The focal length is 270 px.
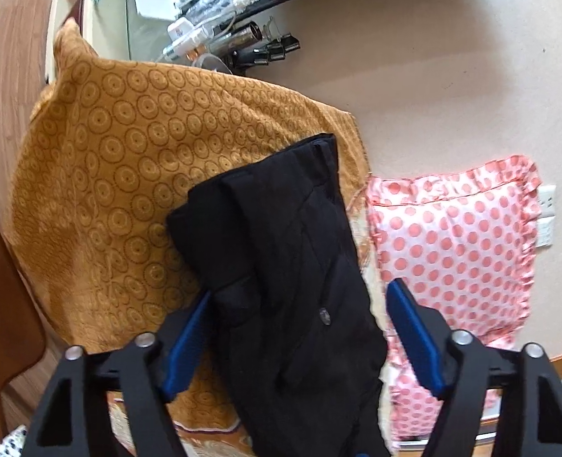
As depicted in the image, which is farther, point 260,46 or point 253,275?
point 260,46

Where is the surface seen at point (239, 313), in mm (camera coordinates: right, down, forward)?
(-18, 35, 109)

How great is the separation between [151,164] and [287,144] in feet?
0.455

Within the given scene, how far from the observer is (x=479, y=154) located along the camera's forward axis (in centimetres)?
51.2

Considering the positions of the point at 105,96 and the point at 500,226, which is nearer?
the point at 105,96

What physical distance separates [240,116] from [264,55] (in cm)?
54.8

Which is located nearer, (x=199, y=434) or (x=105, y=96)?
(x=105, y=96)

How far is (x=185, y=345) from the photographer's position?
0.260ft

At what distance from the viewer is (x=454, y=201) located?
1.675 ft

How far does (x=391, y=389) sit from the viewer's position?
0.596 meters

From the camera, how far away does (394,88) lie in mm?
548

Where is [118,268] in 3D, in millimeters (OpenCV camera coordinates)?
(-66, 17, 96)

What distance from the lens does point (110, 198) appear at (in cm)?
9.0

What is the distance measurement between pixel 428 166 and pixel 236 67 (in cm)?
54.3

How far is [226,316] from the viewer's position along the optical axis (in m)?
0.106

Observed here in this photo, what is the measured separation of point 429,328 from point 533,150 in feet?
2.337

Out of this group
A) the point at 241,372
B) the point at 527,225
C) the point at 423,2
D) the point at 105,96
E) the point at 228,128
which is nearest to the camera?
the point at 105,96

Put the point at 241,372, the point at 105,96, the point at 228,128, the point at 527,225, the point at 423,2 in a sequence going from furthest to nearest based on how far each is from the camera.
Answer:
1. the point at 527,225
2. the point at 423,2
3. the point at 228,128
4. the point at 241,372
5. the point at 105,96

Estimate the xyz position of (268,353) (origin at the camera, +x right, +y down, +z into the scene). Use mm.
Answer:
(-7, 61, 124)

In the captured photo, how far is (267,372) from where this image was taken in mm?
120

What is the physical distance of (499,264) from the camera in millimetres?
494

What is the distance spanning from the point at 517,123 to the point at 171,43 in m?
0.802

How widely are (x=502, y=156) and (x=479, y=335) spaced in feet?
1.629
